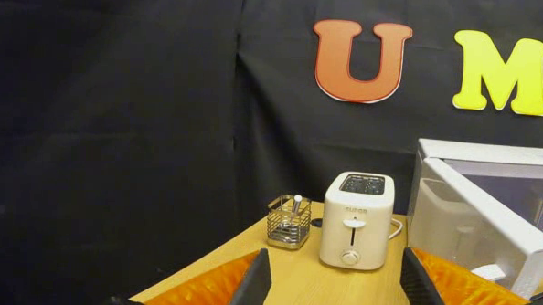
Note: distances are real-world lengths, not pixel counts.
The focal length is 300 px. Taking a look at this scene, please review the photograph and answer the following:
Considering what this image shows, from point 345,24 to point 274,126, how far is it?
1.432ft

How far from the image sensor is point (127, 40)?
633mm

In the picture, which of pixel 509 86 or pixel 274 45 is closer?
pixel 509 86

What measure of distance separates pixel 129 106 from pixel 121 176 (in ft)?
0.66

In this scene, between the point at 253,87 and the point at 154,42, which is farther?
the point at 253,87

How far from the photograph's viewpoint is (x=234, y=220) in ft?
3.31

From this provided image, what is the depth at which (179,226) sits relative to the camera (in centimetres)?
84.1

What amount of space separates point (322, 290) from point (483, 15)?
957mm

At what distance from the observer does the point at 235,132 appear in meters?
0.97

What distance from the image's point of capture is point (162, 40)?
0.70 metres

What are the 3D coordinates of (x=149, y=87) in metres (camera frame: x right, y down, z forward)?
(-0.333, -0.183, 0.714)

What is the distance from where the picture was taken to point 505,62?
0.63 meters

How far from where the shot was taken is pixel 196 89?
0.82 metres

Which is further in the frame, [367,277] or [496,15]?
[496,15]

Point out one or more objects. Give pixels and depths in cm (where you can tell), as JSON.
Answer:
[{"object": "small wire basket", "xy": [289, 222]}, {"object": "oven", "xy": [523, 165], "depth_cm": 34.5}, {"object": "white toaster", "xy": [356, 220], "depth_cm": 45.2}]

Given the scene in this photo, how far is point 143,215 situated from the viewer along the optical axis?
751 mm

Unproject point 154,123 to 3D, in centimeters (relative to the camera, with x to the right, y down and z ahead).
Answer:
(-31.9, -7.9, 74.6)

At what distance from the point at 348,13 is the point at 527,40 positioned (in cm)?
60.5
